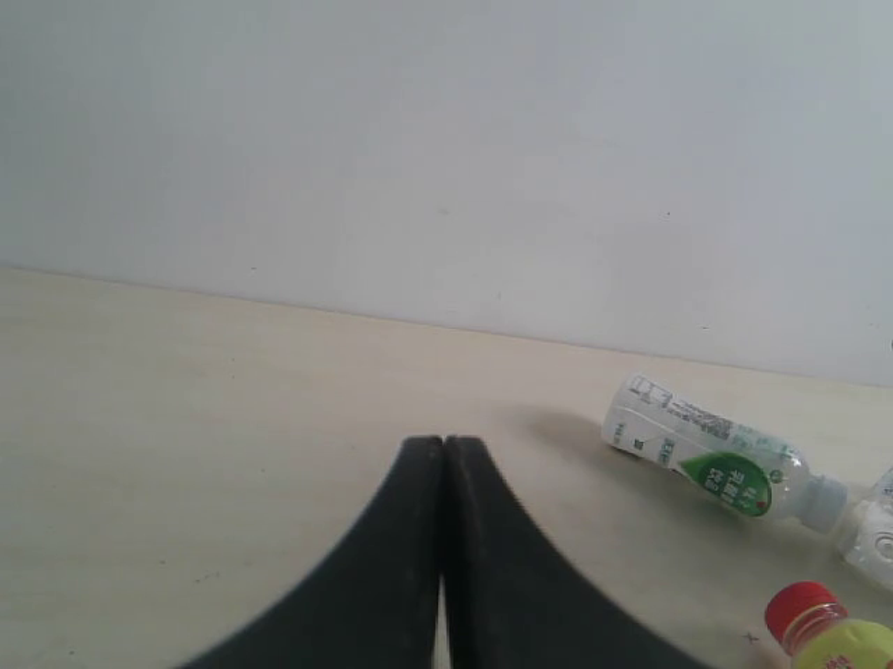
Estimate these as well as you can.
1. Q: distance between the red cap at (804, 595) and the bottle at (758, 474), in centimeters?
13.6
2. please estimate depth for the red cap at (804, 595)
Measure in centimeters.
38.0
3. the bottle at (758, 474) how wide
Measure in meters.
0.057
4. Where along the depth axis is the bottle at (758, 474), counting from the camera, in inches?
20.0
